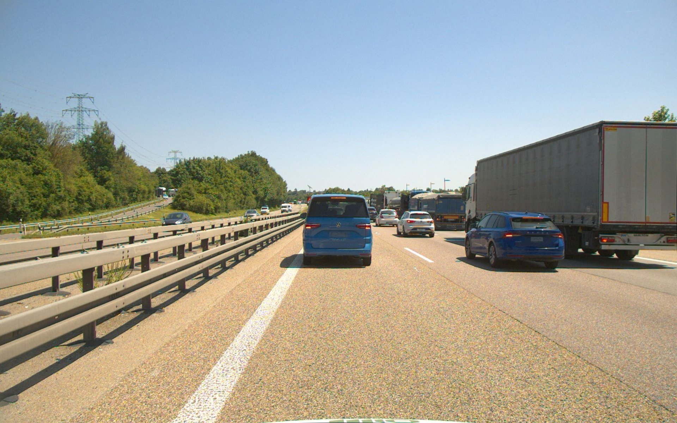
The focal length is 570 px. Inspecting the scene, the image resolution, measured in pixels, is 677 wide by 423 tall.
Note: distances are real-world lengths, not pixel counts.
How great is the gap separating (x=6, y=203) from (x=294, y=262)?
60184 mm

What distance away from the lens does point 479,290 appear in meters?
11.0

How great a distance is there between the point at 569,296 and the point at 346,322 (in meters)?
4.65

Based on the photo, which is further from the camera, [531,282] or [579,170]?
[579,170]

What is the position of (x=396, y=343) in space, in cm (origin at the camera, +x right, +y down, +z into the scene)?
(61, 151, 666)

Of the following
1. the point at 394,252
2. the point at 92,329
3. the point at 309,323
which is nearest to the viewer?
the point at 92,329

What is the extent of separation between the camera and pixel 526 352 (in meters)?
6.19

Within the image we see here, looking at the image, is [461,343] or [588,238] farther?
[588,238]

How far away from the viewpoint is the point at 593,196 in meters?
16.6

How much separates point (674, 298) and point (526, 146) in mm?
12638

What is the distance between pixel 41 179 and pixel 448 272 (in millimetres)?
75748

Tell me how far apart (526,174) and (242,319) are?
16.8m

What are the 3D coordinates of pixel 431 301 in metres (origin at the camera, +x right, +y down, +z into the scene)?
(1.49, 1.52, 9.70)

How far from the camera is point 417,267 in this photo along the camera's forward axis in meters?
15.4

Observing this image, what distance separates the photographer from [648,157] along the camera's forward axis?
1596cm

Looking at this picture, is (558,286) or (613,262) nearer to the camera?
(558,286)

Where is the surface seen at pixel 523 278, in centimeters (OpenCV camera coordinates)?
(410, 154, 1305)

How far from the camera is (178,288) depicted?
34.5 feet

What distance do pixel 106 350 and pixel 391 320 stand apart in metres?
3.66

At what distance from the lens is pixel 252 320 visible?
312 inches

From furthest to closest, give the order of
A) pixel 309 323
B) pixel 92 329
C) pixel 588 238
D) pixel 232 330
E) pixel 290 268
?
pixel 588 238 > pixel 290 268 > pixel 309 323 > pixel 232 330 > pixel 92 329

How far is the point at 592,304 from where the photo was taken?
30.9 feet

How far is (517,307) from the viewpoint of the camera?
29.7ft
